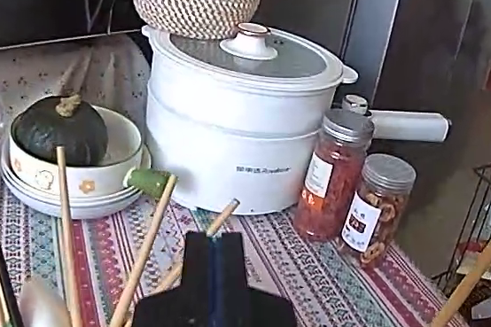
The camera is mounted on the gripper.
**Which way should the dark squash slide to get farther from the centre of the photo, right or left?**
left

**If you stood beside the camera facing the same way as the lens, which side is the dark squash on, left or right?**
left

